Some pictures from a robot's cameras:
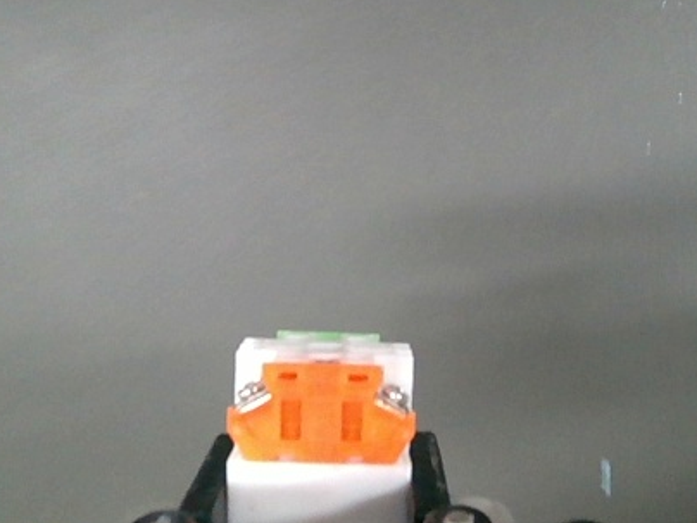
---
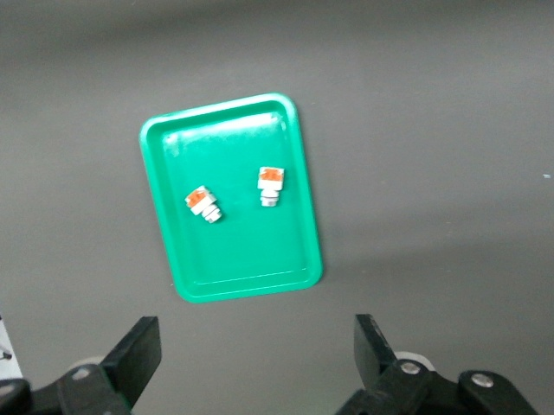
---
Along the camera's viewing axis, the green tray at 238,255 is 61.0 centimeters out.
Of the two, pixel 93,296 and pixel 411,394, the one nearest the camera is pixel 411,394.
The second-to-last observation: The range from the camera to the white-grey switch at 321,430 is 13.6 centimeters.
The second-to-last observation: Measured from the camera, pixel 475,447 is 31.6 centimeters away.
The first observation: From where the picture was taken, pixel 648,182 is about 29.0 centimeters away.
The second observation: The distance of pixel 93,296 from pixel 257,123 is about 46.1 centimeters.
